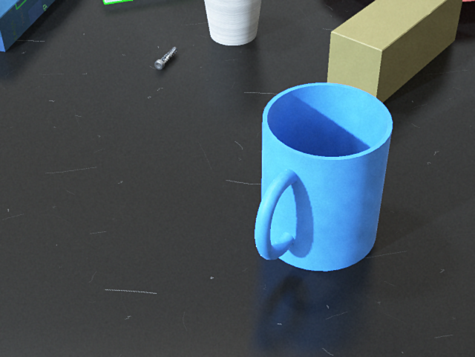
true distance the bolt @ column 165, row 59 to the block @ column 390, row 43 = 219mm
true distance pixel column 183, row 282 to the mug @ column 321, row 188 = 121mm
true distance pixel column 45, row 189 to pixel column 361, row 173 = 262mm
true distance pixel column 366, row 69 to pixel column 338, row 205 = 207mm
true distance pixel column 336, row 149 to pixel column 121, row 1 = 381mm
sensor-to-block @ column 390, row 43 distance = 661mm
the mug @ column 321, row 188 distance from viewpoint = 497mm
